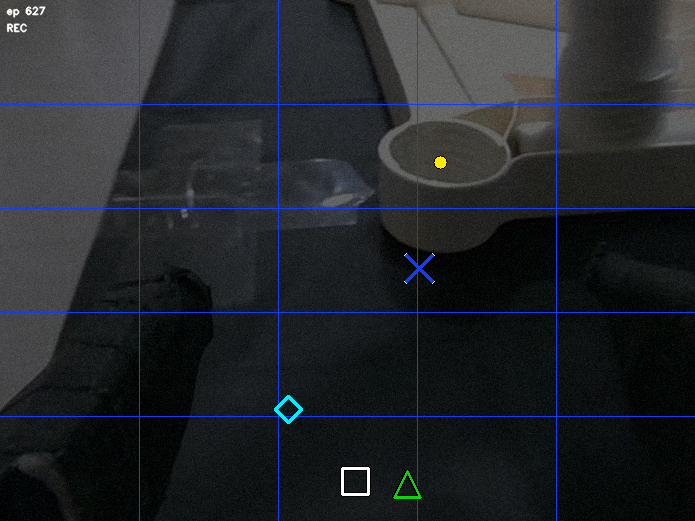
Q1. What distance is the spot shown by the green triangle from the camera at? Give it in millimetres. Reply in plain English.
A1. Measured from the camera, the spot shown by the green triangle is 154 mm away.

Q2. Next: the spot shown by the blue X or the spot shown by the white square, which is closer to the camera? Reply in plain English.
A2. Of the spot shown by the blue X and the spot shown by the white square, the shallower in depth is the spot shown by the white square.

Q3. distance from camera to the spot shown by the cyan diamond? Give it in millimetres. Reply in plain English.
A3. The spot shown by the cyan diamond lies at roughly 169 mm from the camera.

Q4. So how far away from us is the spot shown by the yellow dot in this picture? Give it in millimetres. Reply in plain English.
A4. Seen from the camera, the spot shown by the yellow dot lies at a depth of 231 mm.

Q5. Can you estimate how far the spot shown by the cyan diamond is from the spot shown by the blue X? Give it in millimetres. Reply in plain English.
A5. The spot shown by the cyan diamond lies at a distance from the spot shown by the blue X of about 72 mm.

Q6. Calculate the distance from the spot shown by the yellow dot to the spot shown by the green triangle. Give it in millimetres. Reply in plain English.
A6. Between the spot shown by the yellow dot and the spot shown by the green triangle, the distance is 122 mm.

